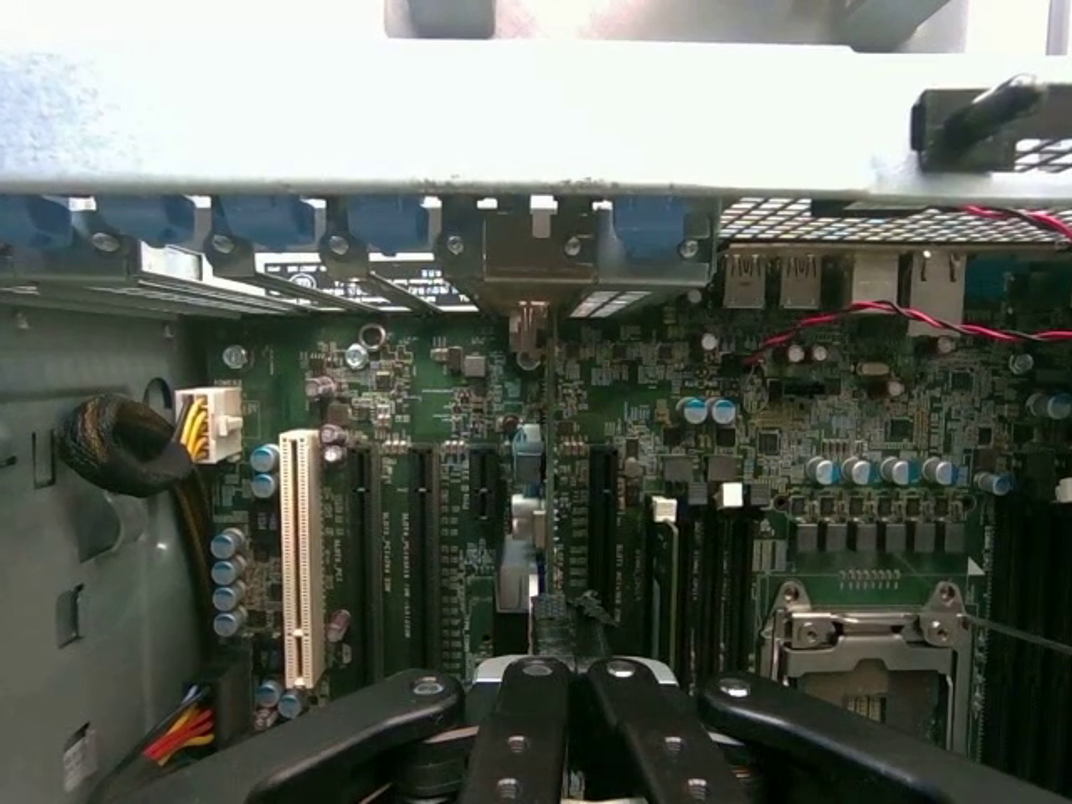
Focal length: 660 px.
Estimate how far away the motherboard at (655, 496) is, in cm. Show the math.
Physical size ≈ 27.6 cm
Edges: (216, 479), (1000, 510)
Size in the image = √((1000 − 216)² + (510 − 479)²) = 785 px
Distance = focal length × physical size / size in the image = 660 × 27.6 / 785 = 23.2 cm
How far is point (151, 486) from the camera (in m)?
0.174
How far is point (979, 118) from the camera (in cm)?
7.2
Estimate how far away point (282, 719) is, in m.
0.229
